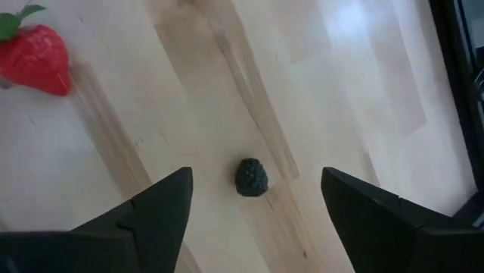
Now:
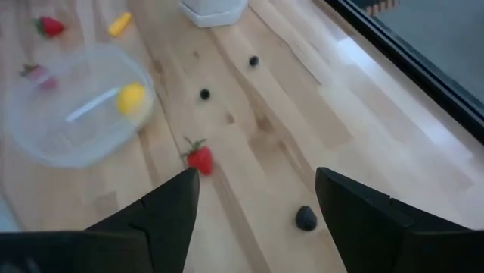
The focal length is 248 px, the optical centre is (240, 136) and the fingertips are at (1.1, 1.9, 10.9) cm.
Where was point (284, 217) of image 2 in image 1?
[218, 173]
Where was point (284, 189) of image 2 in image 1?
[221, 128]
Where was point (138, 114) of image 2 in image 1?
out of view
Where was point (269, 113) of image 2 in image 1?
out of view
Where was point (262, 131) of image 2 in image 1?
[187, 5]
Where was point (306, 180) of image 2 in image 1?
[256, 113]
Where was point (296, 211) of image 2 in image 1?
[236, 163]
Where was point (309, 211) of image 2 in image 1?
[258, 168]
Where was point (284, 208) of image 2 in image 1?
[220, 158]
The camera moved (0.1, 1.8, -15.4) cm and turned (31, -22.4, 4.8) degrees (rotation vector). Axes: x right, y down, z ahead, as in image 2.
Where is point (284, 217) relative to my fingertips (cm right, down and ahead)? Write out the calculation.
Match in image 1: (218, 173)
Lens distortion: small
Corrected for the turn = (218, 173) rotated by (-31, 22.4, -4.8) degrees = (340, 347)
Disparity in y = 347 - 217 = 130 px
Pixels from centre = 347 - 136 = 211 px
Depth = (focal length * move down - pixels from centre * move ahead) / disparity = (248 * 1.8 - 211 * (-15.4)) / 130 = (446.4 - (-3249.4)) / 130 = 3695.8 / 130 = 28.4 cm
Right of the camera = (x - centre x) * depth / focal length = (284 - 240) * 28.4 / 248 = 5.0 cm
Down from the camera = (y - centre y) * depth / focal length = (217 - 136) * 28.4 / 248 = 9.3 cm
Offset = (right, down, depth) - fingertips = (5.0, 9.3, 28.4) - (1.1, 1.9, 10.9) = (3.9, 7.4, 17.5) cm
Between the fingers? no
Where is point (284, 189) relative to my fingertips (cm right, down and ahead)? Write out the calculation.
Match in image 1: (221, 128)
Lens distortion: small
Corrected for the turn = (221, 128) rotated by (-31, 22.4, -4.8) degrees = (334, 277)
Disparity in y = 277 - 189 = 88 px
Pixels from centre = 277 - 136 = 141 px
Depth = (focal length * move down - pixels from centre * move ahead) / disparity = (248 * 1.8 - 141 * (-15.4)) / 88 = (446.4 - (-2171.4)) / 88 = 2617.8 / 88 = 29.7 cm
Right of the camera: about 5.4 cm
Down from the camera: about 6.5 cm
Offset = (right, down, depth) - fingertips = (5.4, 6.5, 29.7) - (1.1, 1.9, 10.9) = (4.3, 4.6, 18.8) cm
Between the fingers? no
